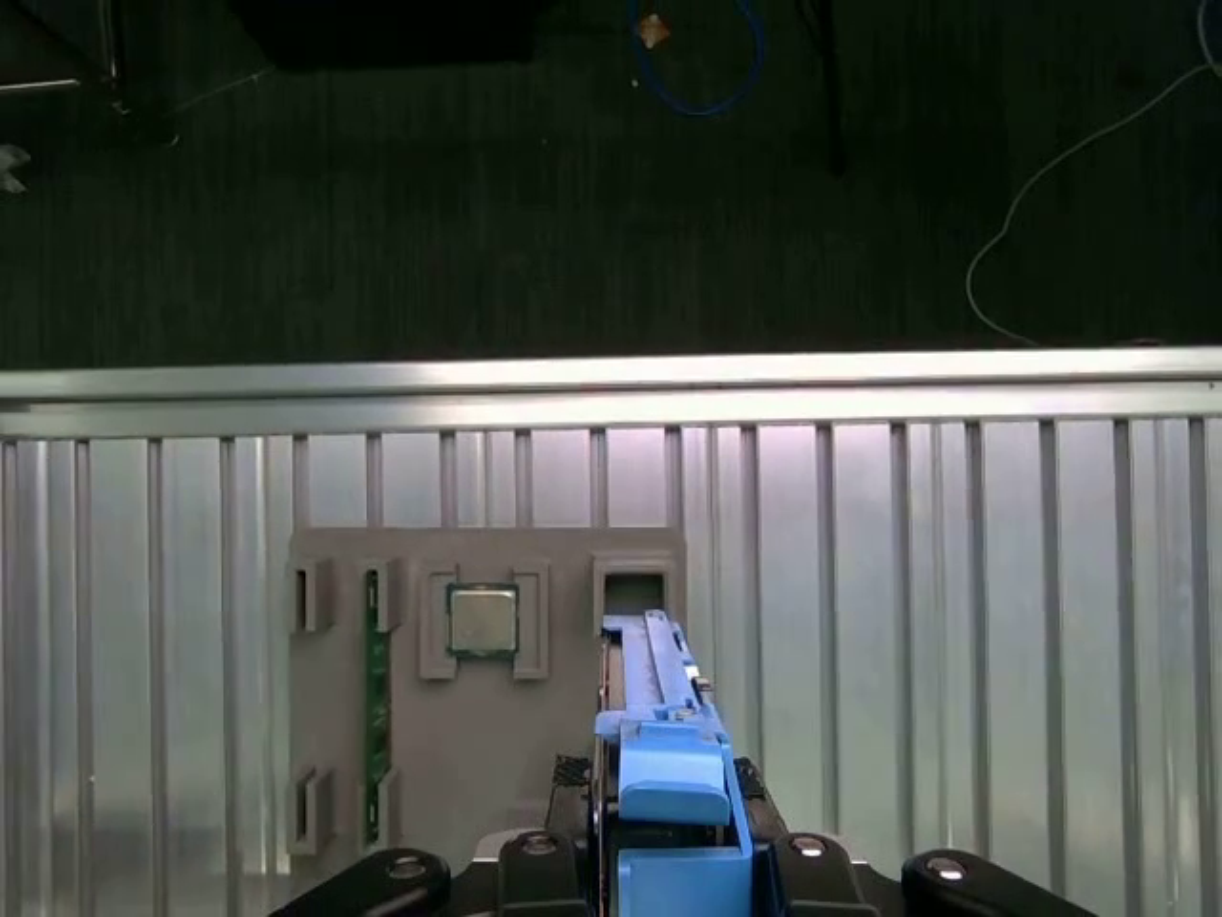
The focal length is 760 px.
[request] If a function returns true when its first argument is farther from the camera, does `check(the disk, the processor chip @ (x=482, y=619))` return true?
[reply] no
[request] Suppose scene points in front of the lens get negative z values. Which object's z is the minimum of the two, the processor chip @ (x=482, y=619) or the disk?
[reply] the processor chip
